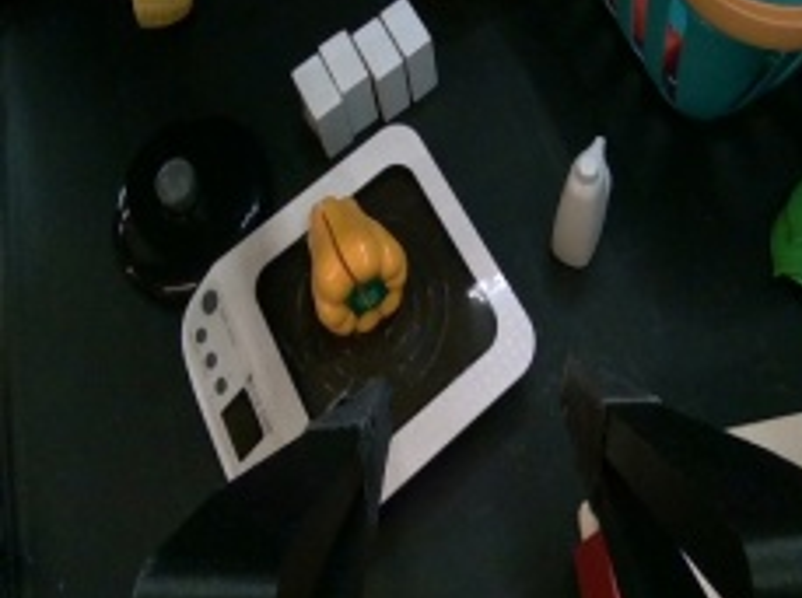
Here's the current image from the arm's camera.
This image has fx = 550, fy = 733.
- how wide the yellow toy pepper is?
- 2.0 inches.
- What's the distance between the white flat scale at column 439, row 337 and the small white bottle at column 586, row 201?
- 4.0 inches.
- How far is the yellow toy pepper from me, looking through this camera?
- 11.3 inches.
